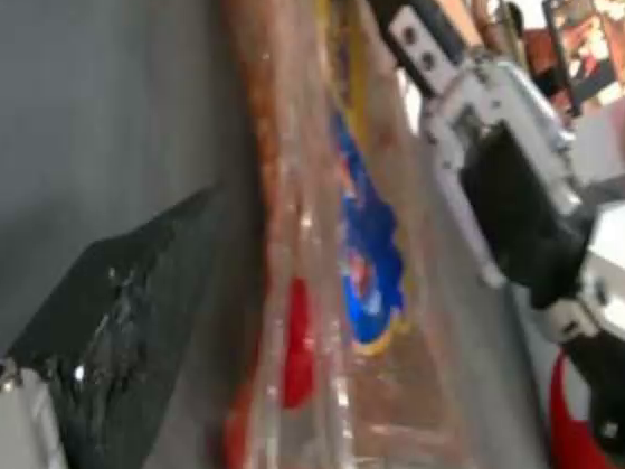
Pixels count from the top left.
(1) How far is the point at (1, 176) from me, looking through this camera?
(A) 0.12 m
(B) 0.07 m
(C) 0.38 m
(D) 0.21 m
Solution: (A) 0.12 m
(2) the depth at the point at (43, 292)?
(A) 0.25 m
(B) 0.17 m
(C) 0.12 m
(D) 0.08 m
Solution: (C) 0.12 m
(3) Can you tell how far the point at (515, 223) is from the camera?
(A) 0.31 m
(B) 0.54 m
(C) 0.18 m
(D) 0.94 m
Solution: (C) 0.18 m
